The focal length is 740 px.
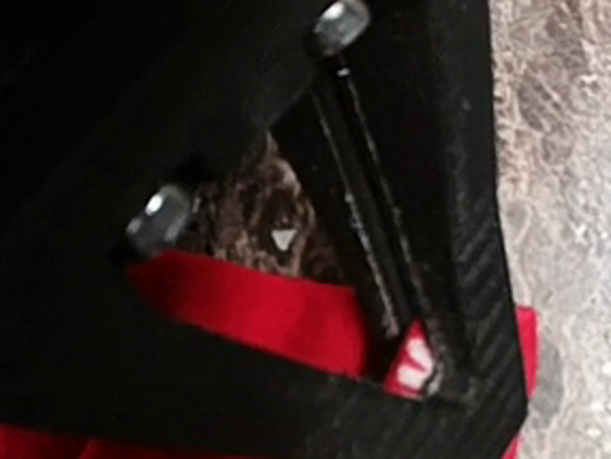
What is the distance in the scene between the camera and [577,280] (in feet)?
0.363

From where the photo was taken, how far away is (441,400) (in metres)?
0.083

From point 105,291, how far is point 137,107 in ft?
0.039

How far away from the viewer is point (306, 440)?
2.65 inches

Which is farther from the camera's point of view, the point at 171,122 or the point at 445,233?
the point at 445,233

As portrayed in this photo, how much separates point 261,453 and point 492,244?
0.034m

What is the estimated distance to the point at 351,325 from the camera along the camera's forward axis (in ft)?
0.341

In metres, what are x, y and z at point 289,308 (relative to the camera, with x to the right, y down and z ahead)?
(-0.002, 0.012, 0.109)

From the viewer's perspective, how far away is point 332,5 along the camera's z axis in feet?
0.179

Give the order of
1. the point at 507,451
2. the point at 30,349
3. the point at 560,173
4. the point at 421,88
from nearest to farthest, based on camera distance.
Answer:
the point at 30,349, the point at 421,88, the point at 507,451, the point at 560,173

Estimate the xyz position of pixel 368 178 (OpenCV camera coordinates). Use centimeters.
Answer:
(0.7, -0.6, 8.1)

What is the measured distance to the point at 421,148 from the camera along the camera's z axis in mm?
71

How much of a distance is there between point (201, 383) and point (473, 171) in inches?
1.39

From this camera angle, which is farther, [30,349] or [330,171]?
[330,171]

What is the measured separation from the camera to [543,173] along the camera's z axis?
4.57 inches

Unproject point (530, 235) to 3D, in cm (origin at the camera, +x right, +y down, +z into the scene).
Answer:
(3.6, 0.1, 11.3)

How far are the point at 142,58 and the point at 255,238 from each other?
0.075 meters

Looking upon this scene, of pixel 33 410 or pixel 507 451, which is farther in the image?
pixel 507 451

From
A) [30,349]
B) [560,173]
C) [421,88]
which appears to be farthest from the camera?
[560,173]

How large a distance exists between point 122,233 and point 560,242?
0.084m

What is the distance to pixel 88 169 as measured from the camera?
0.142 feet

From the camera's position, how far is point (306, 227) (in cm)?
11.8
